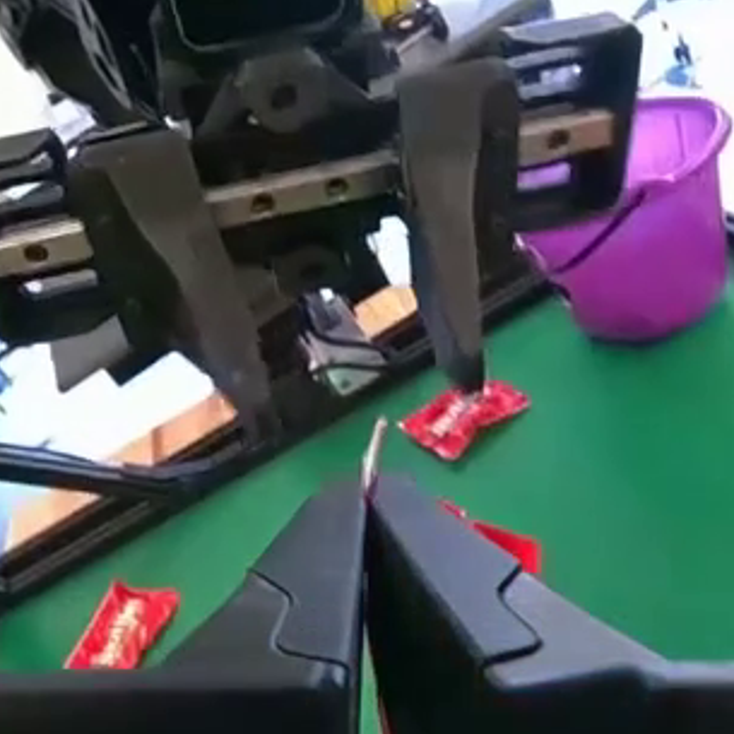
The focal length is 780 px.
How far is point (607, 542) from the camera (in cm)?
45.9
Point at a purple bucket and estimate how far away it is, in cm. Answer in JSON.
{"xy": [631, 263], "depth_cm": 51.8}
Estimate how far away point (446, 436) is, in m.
0.597
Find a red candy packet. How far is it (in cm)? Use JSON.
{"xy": [444, 427], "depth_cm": 60.5}
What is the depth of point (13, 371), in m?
3.595
